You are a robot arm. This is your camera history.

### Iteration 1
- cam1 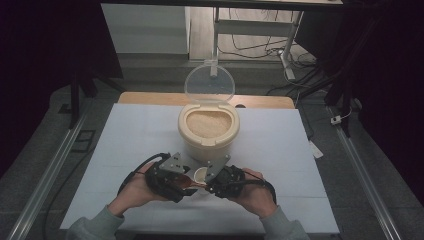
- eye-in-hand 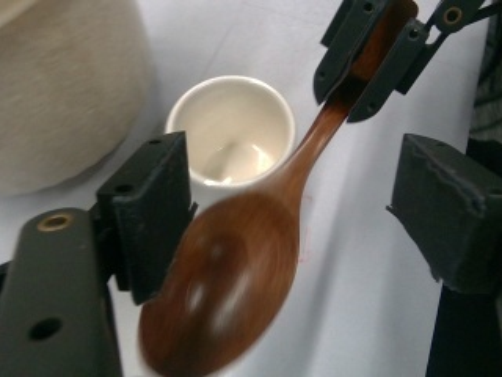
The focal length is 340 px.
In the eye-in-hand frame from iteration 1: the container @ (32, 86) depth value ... 0.15 m.
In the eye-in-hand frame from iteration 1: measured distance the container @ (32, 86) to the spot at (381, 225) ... 0.20 m.

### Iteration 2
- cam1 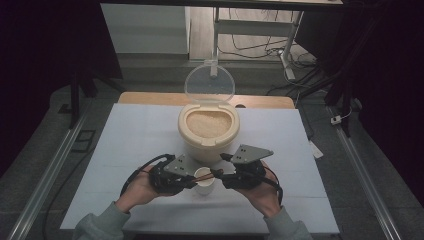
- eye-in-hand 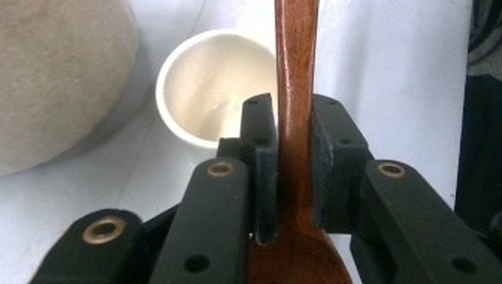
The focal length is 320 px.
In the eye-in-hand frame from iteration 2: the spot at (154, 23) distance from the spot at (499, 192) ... 0.32 m.
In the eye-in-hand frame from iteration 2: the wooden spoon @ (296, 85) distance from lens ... 0.09 m.
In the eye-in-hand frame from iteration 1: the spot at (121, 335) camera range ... 0.19 m.
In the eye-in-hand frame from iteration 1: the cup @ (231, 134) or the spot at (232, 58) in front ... The cup @ (231, 134).
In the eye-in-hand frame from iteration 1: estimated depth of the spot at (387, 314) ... 0.19 m.
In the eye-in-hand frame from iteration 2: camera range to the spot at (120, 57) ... 0.20 m.
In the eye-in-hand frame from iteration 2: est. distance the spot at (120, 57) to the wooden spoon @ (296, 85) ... 0.15 m.
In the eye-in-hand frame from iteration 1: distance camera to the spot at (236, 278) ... 0.10 m.
